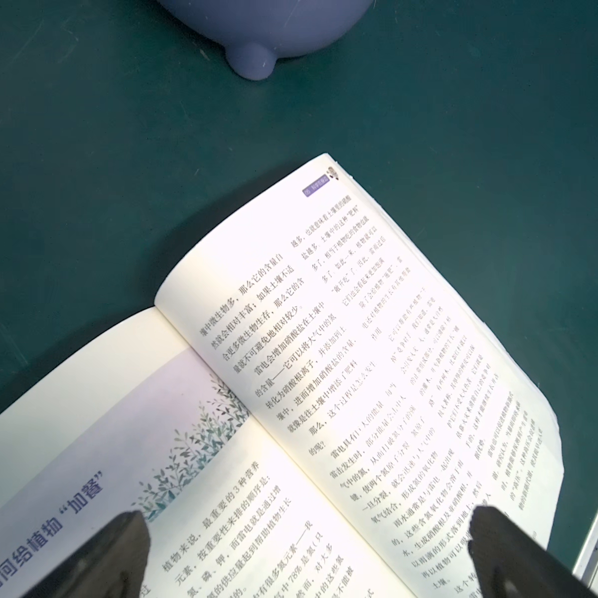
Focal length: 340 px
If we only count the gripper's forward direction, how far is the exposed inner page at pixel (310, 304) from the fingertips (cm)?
10
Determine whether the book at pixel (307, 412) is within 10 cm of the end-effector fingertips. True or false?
true
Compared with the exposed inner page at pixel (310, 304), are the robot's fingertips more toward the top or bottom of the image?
bottom
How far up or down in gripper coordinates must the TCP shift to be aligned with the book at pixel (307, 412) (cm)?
3 down
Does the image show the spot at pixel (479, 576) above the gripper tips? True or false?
false
